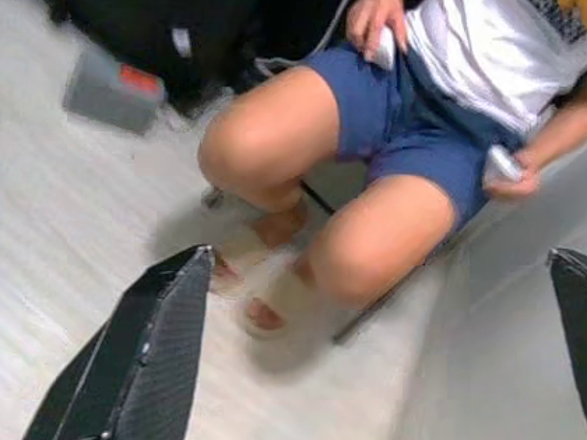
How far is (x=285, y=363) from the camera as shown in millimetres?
1106

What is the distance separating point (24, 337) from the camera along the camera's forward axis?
0.890m

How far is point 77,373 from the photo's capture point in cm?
8.0

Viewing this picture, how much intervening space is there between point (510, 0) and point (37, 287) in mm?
878

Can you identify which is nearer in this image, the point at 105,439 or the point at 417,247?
the point at 105,439

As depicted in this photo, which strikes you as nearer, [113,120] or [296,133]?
[296,133]

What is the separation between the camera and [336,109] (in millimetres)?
854

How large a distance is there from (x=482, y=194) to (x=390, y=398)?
519mm

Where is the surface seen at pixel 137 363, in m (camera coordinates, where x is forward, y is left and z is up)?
(0.079, 0.021, -0.019)

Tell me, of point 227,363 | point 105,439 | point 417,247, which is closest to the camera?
point 105,439

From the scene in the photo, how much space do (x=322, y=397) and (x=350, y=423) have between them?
7.4 cm

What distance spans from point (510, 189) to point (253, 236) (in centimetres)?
51.9

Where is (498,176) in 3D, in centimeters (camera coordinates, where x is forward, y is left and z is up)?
(85.3, -31.8, 6.7)

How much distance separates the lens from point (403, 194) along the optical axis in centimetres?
81.4

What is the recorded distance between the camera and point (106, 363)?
8.0 cm

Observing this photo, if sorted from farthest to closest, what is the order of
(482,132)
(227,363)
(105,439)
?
(227,363)
(482,132)
(105,439)

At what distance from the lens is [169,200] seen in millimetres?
1200

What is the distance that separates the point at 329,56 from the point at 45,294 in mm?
593

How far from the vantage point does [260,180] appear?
2.679 feet

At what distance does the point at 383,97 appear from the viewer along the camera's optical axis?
896 mm

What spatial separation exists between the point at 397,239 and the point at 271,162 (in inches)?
8.16

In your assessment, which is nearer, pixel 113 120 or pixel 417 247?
pixel 417 247

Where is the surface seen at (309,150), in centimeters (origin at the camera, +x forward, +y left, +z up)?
(84.3, -2.5, 10.5)
